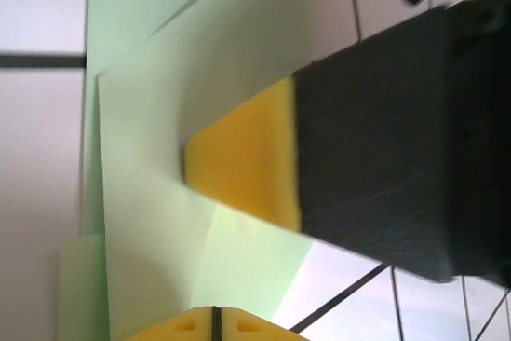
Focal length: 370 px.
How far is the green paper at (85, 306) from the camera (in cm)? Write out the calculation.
Physical size ≈ 1.2 cm
Edges: (59, 306), (107, 306)
Size in pixels = 107 − 59 = 48 px
Depth = focal length × physical size / size in pixels = 370 × 1.2 / 48 = 9.2 cm
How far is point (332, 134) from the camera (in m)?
0.079
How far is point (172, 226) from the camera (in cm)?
10.7
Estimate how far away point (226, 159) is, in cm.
9.4
